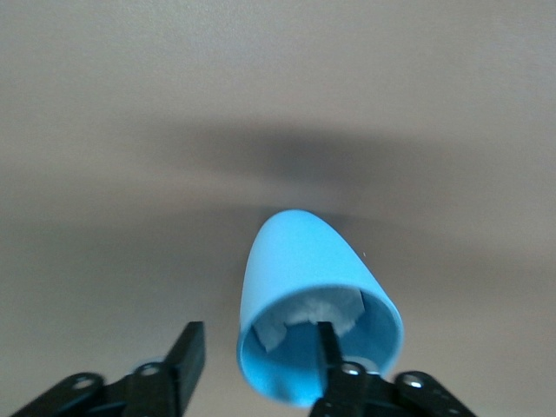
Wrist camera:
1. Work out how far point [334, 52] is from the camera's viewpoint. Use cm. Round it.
20 cm
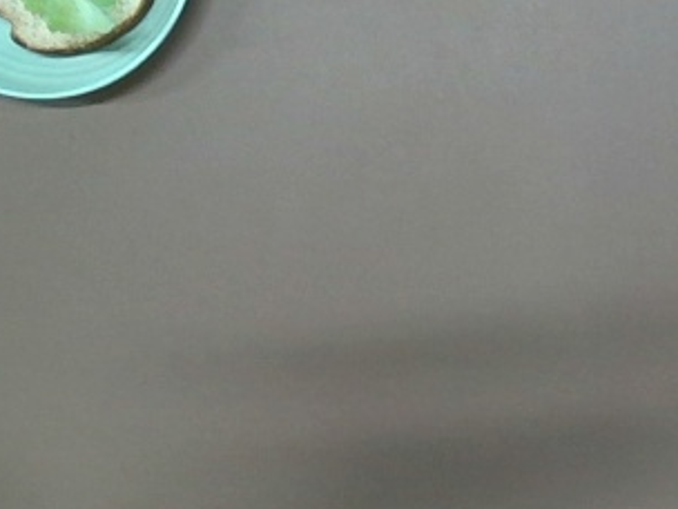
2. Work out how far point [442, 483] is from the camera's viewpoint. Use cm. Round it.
57 cm
